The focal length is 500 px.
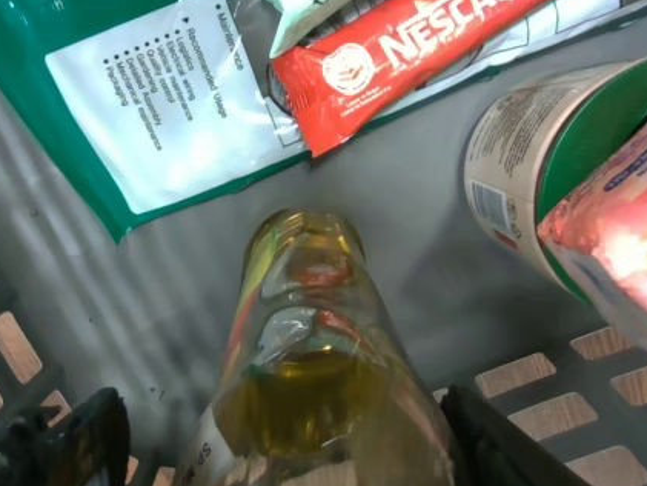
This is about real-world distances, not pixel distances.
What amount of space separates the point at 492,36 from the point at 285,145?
7.2 centimetres

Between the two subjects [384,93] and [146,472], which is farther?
[146,472]

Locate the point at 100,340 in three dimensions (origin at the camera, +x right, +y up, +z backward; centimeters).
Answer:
(-9.0, -3.9, -19.5)

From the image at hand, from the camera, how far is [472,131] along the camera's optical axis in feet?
0.60

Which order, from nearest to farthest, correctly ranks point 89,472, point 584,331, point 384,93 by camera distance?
point 89,472 < point 384,93 < point 584,331

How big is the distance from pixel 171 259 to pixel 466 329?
0.383 ft

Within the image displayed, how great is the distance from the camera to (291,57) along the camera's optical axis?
15.0 cm

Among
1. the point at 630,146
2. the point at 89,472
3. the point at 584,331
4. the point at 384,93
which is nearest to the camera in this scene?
the point at 89,472

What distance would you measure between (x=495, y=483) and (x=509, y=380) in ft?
0.40

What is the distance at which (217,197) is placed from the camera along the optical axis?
0.18m

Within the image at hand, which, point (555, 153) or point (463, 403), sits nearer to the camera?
point (463, 403)

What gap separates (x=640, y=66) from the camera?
0.12 meters

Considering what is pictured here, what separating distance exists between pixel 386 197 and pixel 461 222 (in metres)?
0.03

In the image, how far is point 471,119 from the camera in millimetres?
182

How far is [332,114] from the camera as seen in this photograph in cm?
15.5

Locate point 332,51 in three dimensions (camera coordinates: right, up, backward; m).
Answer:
(0.002, 0.058, -0.150)

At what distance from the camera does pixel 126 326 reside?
0.20m

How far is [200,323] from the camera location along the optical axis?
19.8 cm

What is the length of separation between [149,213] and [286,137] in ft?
0.18

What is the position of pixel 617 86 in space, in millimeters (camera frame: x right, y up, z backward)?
(65, 35, -115)

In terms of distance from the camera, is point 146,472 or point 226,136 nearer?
point 226,136

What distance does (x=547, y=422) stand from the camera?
0.16 m

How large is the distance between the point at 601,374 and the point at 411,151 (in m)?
0.10
